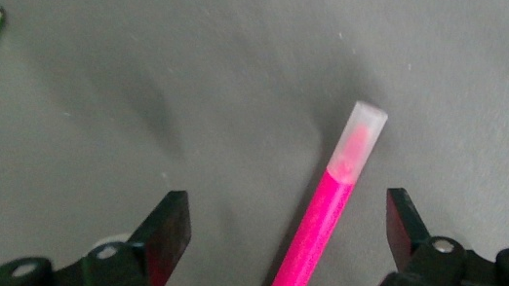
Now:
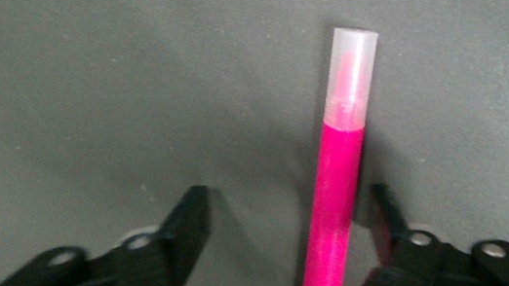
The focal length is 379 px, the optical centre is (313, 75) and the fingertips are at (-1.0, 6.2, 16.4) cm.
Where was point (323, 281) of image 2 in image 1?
out of view
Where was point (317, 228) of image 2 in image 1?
[298, 247]
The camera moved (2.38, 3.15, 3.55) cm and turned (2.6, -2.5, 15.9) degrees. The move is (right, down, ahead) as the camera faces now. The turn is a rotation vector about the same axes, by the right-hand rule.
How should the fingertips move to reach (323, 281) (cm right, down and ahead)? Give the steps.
Match in image 1: out of view, so can't triangulate
Estimated depth ≈ 14.8 cm
Right of the camera ≈ 0.4 cm
Down from the camera ≈ 8.2 cm
From the fingertips = (right, down, depth) - fingertips = (0.4, 8.2, 14.8) - (-1.0, 6.2, 16.4) = (1.4, 2.0, -1.6) cm
Between the fingers? no
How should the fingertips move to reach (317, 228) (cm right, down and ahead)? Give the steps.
Match in image 1: (298, 247)
Lens distortion: small
Corrected for the turn = (298, 247) rotated by (-2.6, 2.5, -15.9) degrees = (365, 263)
Shift in x = 365 - 317 = 48 px
Pixels from centre = 365 - 313 = 52 px
Depth = (focal length * move right - pixels from centre * move ahead) / shift = (379 * 2.38 - 52 * 3.55) / 48 = (902.02 - 184.6) / 48 = 717.42 / 48 = 14.9 cm
Right of the camera = (x - centre x) * depth / focal length = (317 - 313) * 14.9 / 379 = 0.2 cm
Down from the camera = (y - centre y) * depth / focal length = (228 - 75) * 14.9 / 379 = 6.0 cm
From the fingertips = (right, down, depth) - fingertips = (0.2, 6.0, 14.9) - (-1.0, 6.2, 16.4) = (1.2, -0.2, -1.5) cm
Between the fingers? yes
